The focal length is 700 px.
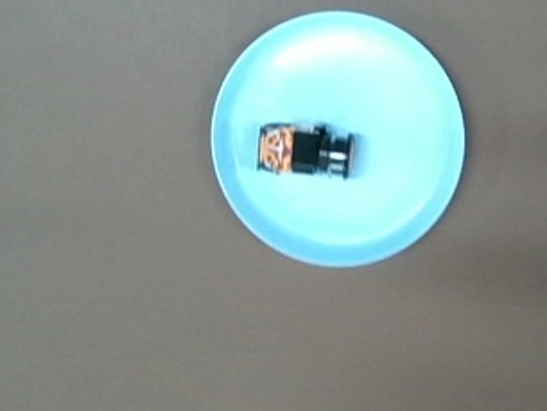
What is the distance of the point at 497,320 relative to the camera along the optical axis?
528mm

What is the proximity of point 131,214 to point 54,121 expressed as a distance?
0.092 meters

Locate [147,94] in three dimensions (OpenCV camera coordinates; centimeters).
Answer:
(-9.3, -8.4, 54.7)

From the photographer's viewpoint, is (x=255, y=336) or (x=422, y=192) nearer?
(x=422, y=192)

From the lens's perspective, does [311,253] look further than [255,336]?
No

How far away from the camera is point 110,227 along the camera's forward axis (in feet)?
1.887

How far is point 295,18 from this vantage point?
497 millimetres

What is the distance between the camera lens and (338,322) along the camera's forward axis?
0.554 meters

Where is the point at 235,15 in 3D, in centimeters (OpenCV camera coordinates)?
(-2.7, -14.0, 52.1)

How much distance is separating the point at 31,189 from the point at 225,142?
166 millimetres

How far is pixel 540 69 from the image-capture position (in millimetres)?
484

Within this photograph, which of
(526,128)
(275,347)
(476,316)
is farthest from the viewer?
(275,347)

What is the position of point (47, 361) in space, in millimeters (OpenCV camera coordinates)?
(-185, 130, 611)

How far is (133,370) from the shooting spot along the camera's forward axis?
1.960ft

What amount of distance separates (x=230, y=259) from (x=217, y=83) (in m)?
0.137

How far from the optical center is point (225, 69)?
1.743 feet

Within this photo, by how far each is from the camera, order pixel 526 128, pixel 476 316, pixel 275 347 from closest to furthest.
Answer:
pixel 526 128, pixel 476 316, pixel 275 347

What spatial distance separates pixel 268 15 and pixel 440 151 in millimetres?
161

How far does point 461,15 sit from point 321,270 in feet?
0.723

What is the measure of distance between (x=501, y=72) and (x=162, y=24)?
25.4 centimetres

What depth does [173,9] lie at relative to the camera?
1.738 ft

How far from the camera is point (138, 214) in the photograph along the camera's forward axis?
568mm
